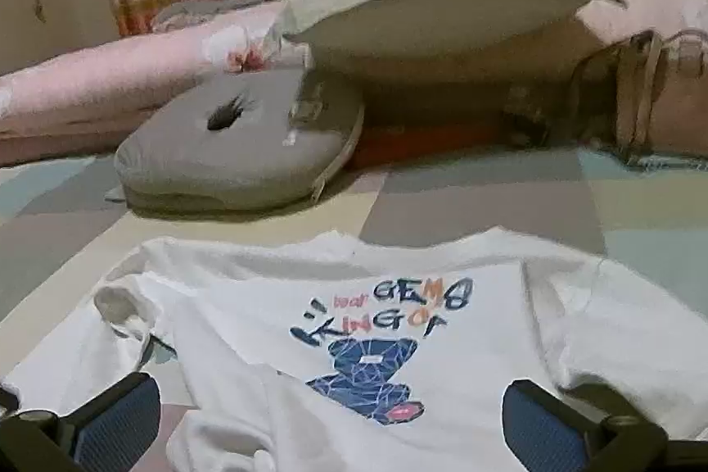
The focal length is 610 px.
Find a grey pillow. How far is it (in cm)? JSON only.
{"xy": [247, 140], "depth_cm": 73.8}
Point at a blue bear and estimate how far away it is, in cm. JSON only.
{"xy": [365, 366], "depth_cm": 42.7}
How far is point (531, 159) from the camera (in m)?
0.716
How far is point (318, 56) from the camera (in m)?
0.865
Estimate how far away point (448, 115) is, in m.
0.861
